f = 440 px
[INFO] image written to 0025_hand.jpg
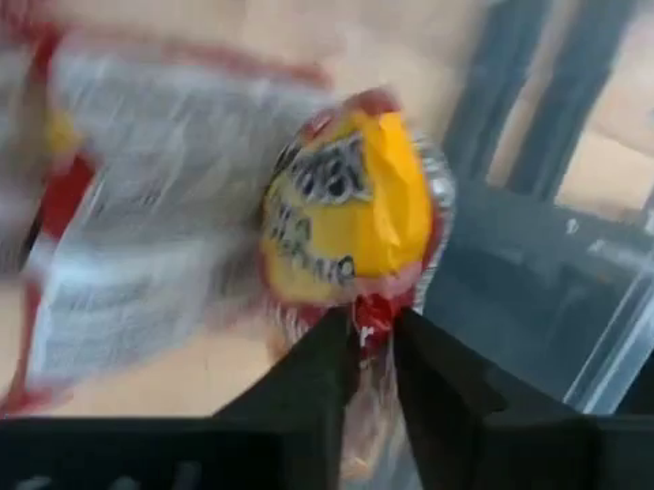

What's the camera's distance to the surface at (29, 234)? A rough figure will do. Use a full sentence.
From the viewpoint of this photo, the surface at (29, 234) is 0.18 meters away.

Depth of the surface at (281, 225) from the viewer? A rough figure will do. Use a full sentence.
Relative to the camera, the surface at (281, 225) sits at a depth of 0.13 meters.

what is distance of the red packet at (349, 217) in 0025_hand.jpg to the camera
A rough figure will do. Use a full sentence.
Looking through the camera, the red packet at (349, 217) in 0025_hand.jpg is about 0.10 meters away.

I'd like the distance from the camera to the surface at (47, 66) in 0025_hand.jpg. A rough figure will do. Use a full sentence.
Seen from the camera, the surface at (47, 66) in 0025_hand.jpg lies at a depth of 0.16 meters.

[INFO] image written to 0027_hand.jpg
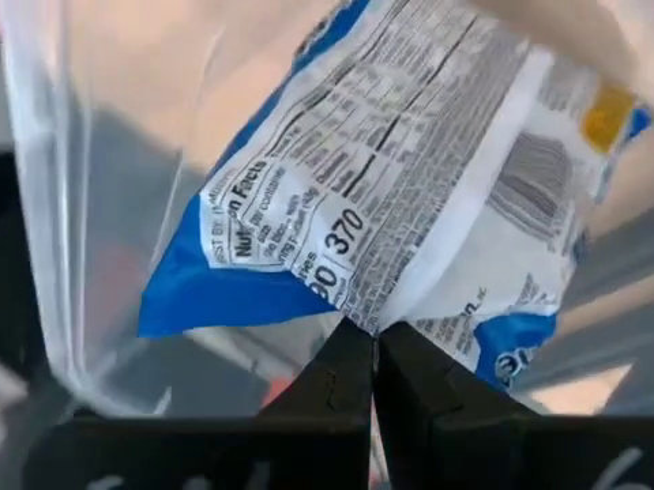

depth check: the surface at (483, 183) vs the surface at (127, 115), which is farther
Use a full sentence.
Checking the surface at (483, 183) against the surface at (127, 115), the farther from the camera turns out to be the surface at (127, 115).

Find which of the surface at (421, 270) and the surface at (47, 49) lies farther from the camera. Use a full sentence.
Of the surface at (421, 270) and the surface at (47, 49), the camera is farther from the surface at (47, 49).

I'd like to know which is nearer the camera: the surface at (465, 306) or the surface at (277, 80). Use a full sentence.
Out of the surface at (465, 306) and the surface at (277, 80), closest to the camera is the surface at (465, 306).

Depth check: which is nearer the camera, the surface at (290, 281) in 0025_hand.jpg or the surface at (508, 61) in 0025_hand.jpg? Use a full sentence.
Looking at the surface at (290, 281) in 0025_hand.jpg and the surface at (508, 61) in 0025_hand.jpg, the camera sits closer to the surface at (290, 281) in 0025_hand.jpg.

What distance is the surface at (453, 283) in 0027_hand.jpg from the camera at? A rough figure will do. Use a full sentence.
The distance between the lens and the surface at (453, 283) in 0027_hand.jpg is 0.10 meters.

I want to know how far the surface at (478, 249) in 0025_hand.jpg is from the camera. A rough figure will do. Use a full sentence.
The surface at (478, 249) in 0025_hand.jpg is at a depth of 0.22 meters.

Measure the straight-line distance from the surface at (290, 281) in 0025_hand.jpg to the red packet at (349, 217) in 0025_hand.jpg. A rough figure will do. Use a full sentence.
The distance from the surface at (290, 281) in 0025_hand.jpg to the red packet at (349, 217) in 0025_hand.jpg is 0.03 meters.

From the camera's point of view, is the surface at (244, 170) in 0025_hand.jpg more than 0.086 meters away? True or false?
True

